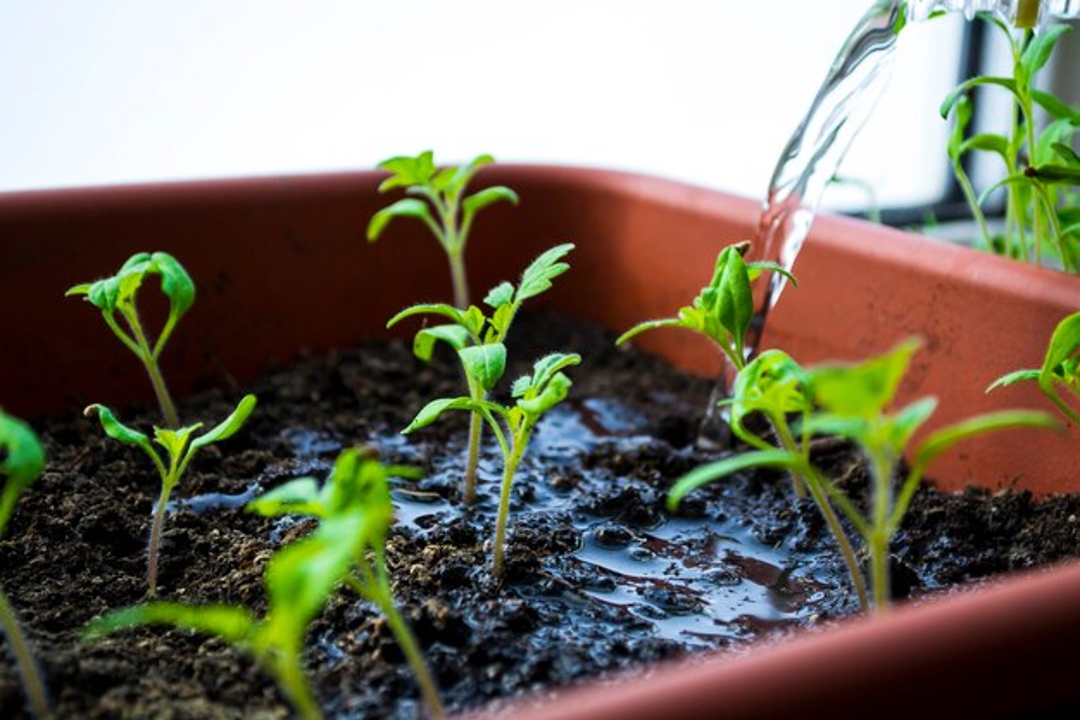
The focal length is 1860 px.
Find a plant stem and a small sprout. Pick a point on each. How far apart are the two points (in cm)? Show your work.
Plant stem: pixel (880, 532), depth ≈ 32.2 cm
Small sprout: pixel (875, 437), depth ≈ 29.9 cm
Difference in the image plane ≈ 1.8 cm
Depth difference = 32.2 - 29.9 = 2.3 cm
Straight-line distance = sqrt(difference in the image plane^2 + depth difference^2) = sqrt(1.8^2 + 2.3^2) = 2.9 cm
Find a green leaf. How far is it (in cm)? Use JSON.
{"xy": [180, 618], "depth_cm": 30.6}
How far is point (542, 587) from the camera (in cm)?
40.6
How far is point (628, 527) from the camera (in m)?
0.455
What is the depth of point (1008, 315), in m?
0.466
